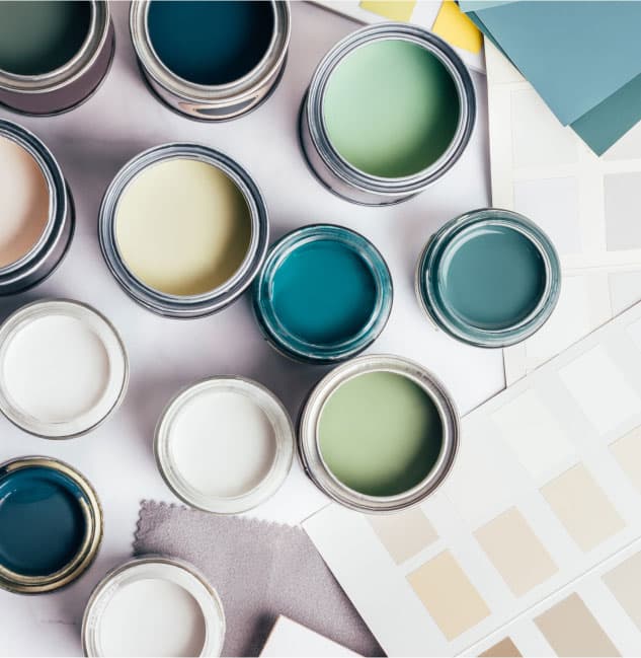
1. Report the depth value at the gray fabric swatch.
I'd estimate 592 millimeters.
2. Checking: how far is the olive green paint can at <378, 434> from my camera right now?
It's about 569 millimeters away.
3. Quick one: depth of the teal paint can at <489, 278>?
Roughly 580 millimeters from the viewpoint.
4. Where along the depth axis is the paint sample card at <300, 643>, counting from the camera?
Maybe 590 millimeters.
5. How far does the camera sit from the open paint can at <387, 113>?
It's 571 millimeters away.
